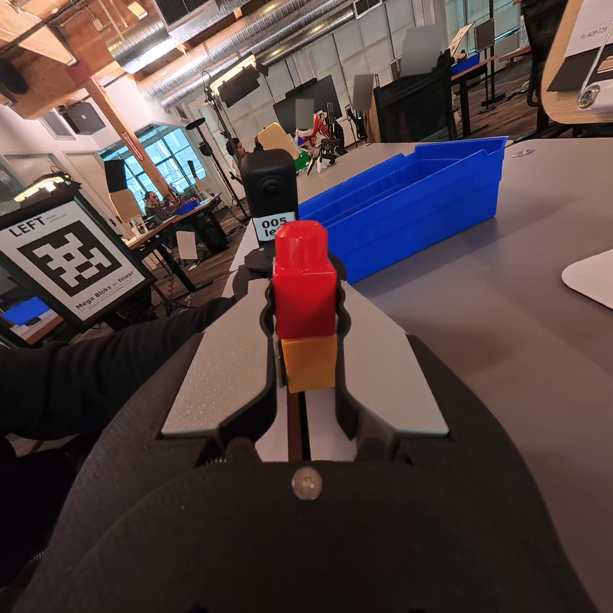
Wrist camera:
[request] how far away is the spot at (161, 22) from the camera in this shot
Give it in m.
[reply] About 3.174 m from the camera.
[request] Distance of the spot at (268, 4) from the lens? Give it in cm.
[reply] Roughly 435.1 cm.
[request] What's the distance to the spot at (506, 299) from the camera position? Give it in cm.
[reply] Roughly 25.7 cm from the viewpoint.
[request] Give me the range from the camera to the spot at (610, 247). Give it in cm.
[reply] Approximately 25.6 cm.
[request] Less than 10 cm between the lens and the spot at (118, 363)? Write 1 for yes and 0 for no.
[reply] 0
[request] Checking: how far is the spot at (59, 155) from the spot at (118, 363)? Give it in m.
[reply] They're about 6.118 m apart.
